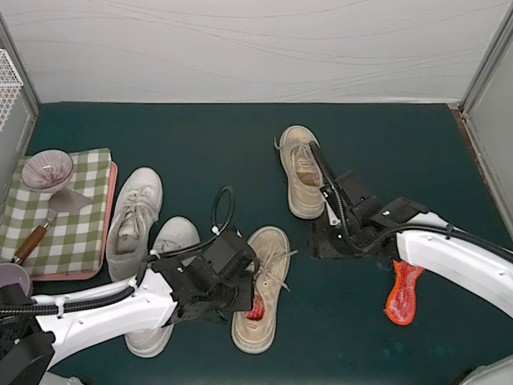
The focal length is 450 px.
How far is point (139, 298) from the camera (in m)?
0.551
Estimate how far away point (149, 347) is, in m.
0.796
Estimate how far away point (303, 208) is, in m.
0.991
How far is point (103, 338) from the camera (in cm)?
51.3
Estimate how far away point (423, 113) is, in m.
1.239
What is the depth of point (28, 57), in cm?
114.3
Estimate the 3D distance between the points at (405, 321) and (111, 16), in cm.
89.9
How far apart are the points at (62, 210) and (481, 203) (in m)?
0.968
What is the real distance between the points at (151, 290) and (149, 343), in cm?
26.4
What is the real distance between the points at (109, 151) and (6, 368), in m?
0.724
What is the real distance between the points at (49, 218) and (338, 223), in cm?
62.9
